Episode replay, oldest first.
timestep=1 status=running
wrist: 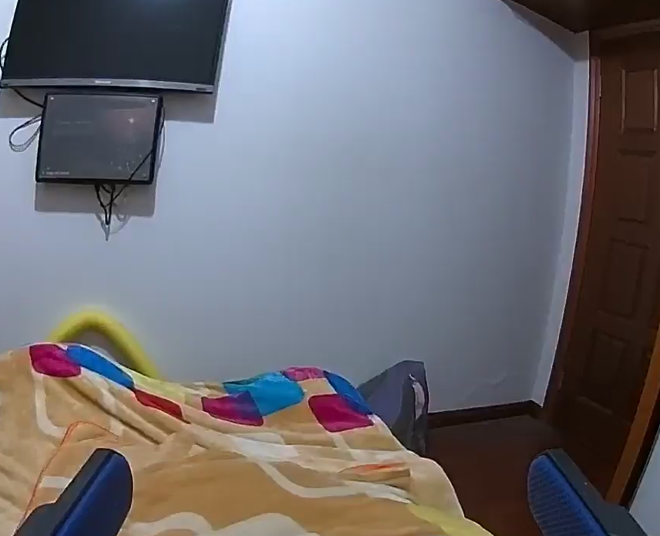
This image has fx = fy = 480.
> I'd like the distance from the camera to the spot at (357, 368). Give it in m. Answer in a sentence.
Seen from the camera, the spot at (357, 368) lies at a depth of 1.87 m.
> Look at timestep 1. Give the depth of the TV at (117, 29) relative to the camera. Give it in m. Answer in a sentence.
The TV at (117, 29) lies at roughly 1.28 m from the camera.
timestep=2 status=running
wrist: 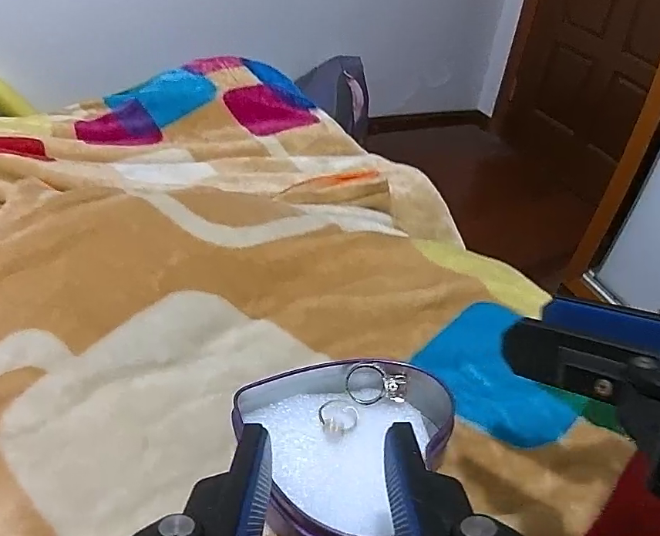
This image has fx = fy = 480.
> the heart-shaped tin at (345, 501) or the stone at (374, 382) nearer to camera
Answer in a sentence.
Of the heart-shaped tin at (345, 501) and the stone at (374, 382), the shallower in depth is the heart-shaped tin.
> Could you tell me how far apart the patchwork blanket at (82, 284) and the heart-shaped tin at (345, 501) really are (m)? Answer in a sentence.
The direct distance between the patchwork blanket at (82, 284) and the heart-shaped tin at (345, 501) works out to 0.20 m.
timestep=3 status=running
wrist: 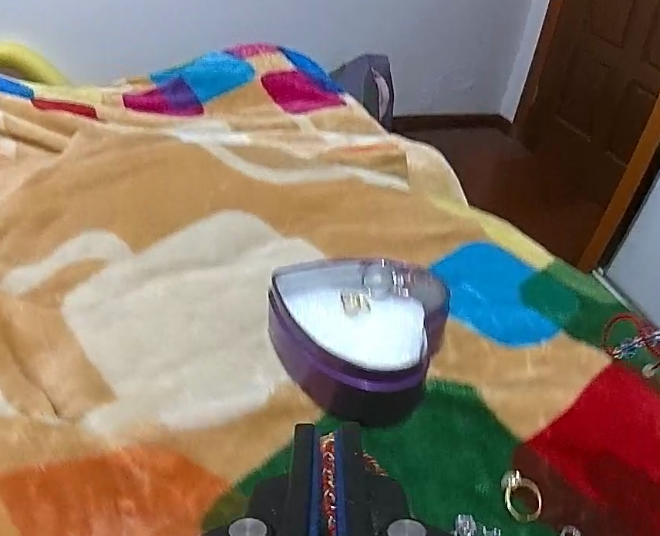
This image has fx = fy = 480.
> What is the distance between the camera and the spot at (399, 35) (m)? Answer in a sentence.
Relative to the camera, the spot at (399, 35) sits at a depth of 1.64 m.
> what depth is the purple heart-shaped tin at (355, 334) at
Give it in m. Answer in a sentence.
The camera's distance to the purple heart-shaped tin at (355, 334) comes out to 0.24 m.
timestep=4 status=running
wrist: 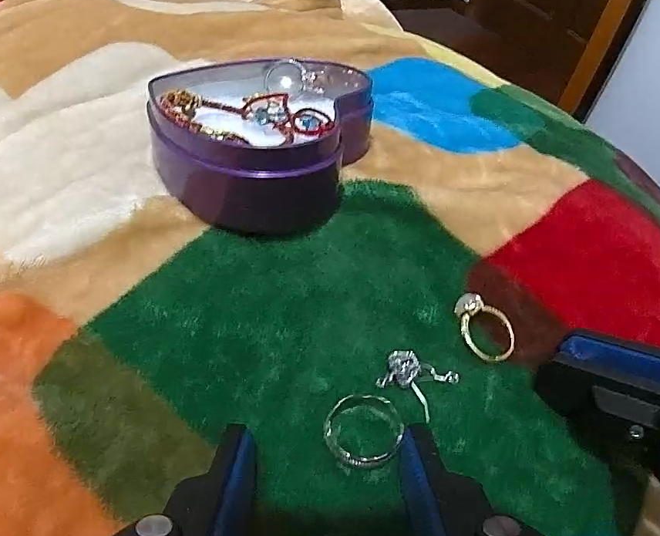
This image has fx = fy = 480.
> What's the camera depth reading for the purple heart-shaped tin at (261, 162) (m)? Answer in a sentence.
From where the picture was taken, the purple heart-shaped tin at (261, 162) is about 0.15 m away.
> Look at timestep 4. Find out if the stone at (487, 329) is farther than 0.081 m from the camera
yes
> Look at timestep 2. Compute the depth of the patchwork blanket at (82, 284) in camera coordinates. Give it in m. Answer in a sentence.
Measured from the camera, the patchwork blanket at (82, 284) is 0.26 m away.
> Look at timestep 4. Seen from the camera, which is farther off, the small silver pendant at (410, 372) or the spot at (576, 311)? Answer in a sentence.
Between the small silver pendant at (410, 372) and the spot at (576, 311), the greater distance from the camera belongs to the spot at (576, 311).
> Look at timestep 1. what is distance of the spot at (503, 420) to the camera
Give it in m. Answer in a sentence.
The camera depth at the spot at (503, 420) is 2.21 m.
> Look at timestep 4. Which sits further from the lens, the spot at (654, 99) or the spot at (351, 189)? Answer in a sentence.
When the spot at (351, 189) and the spot at (654, 99) are compared by camera distance, the farther is the spot at (654, 99).
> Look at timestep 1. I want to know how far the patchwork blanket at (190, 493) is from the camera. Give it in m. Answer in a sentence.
From where the picture was taken, the patchwork blanket at (190, 493) is about 0.49 m away.
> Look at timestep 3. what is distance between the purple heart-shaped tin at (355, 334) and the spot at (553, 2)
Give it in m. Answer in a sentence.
As the crow flies, the purple heart-shaped tin at (355, 334) to the spot at (553, 2) is 2.12 m.
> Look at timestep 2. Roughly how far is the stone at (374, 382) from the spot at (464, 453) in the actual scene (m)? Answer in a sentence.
The distance of the stone at (374, 382) from the spot at (464, 453) is about 0.06 m.
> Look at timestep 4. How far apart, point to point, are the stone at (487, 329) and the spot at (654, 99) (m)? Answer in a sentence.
In the real scene, the stone at (487, 329) and the spot at (654, 99) are separated by 1.12 m, point to point.
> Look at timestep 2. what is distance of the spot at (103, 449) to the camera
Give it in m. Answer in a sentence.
The z-distance from the camera to the spot at (103, 449) is 0.20 m.
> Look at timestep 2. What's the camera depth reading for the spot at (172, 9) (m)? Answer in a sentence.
The spot at (172, 9) lies at roughly 1.16 m from the camera.
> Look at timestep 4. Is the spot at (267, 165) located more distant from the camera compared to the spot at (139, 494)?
yes
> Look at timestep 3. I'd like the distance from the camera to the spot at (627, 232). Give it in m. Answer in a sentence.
The spot at (627, 232) has a depth from the camera of 1.11 m.
